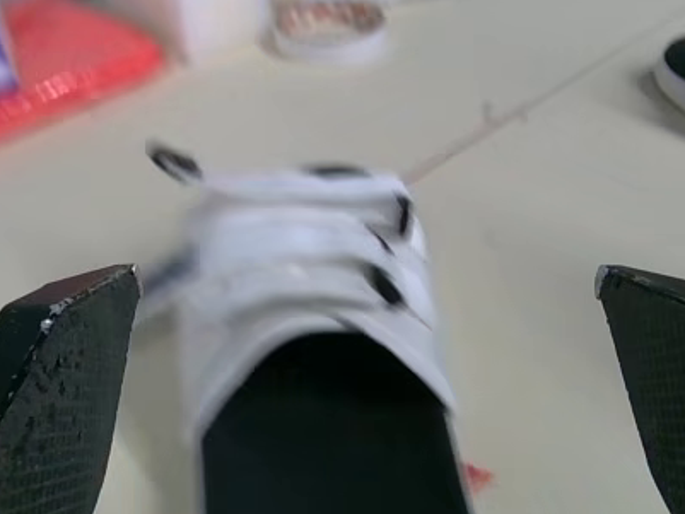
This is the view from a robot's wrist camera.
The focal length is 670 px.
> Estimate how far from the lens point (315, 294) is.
About 21 centimetres.
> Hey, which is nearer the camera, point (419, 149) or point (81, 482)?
Point (81, 482).
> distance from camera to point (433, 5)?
About 55 centimetres.
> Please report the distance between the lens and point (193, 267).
About 23 centimetres.
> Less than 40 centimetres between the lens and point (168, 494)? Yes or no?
Yes.
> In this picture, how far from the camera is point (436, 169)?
About 37 centimetres.
